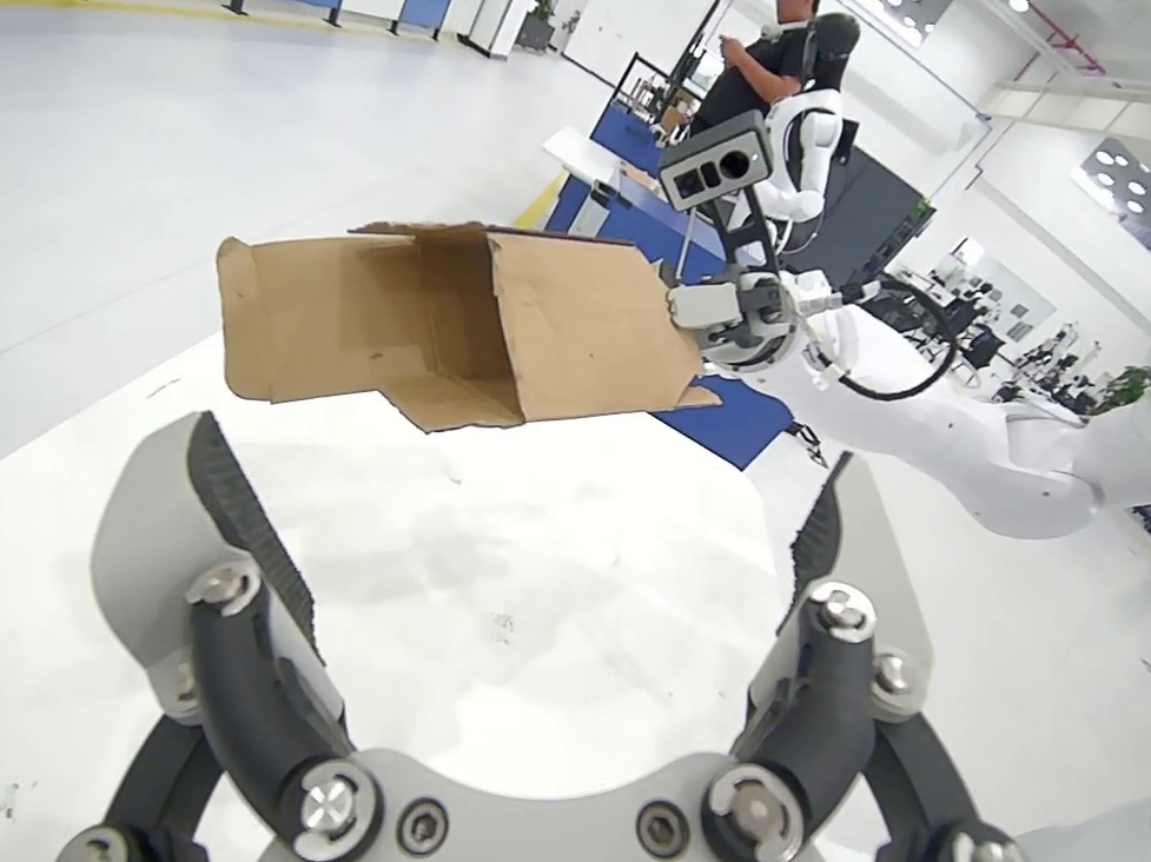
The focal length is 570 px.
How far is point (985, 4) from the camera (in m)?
5.649
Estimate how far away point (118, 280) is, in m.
1.455
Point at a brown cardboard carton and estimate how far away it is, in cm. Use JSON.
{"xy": [469, 324], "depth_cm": 24.3}
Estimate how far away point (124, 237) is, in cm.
158.5
